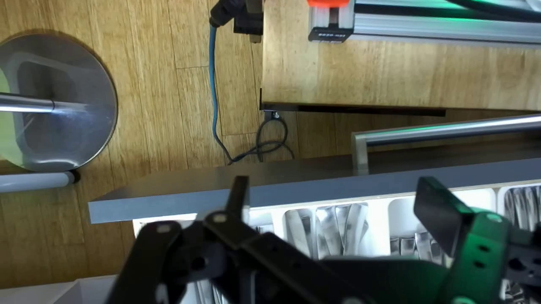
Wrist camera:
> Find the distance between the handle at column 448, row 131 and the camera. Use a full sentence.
Relative to the camera, the handle at column 448, row 131 sits at a depth of 280 millimetres.
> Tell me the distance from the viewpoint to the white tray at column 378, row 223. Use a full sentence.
The distance from the camera to the white tray at column 378, row 223 is 349 millimetres.
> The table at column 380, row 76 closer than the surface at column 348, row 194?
No.
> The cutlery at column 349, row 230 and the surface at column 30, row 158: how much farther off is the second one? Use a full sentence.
Measured from the camera, the surface at column 30, row 158 sits behind the cutlery at column 349, row 230 by 669 millimetres.
